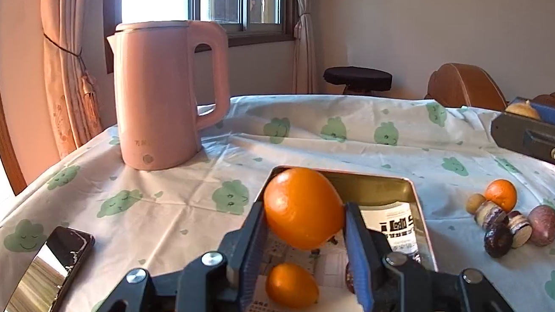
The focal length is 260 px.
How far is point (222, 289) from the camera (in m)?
0.067
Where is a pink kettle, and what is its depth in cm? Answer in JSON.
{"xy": [159, 122], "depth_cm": 32.4}
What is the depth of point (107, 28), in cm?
72.8
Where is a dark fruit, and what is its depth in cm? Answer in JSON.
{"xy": [497, 237], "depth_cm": 19.3}
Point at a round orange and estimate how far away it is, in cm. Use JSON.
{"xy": [303, 206], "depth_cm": 10.5}
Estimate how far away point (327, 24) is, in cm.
242.7
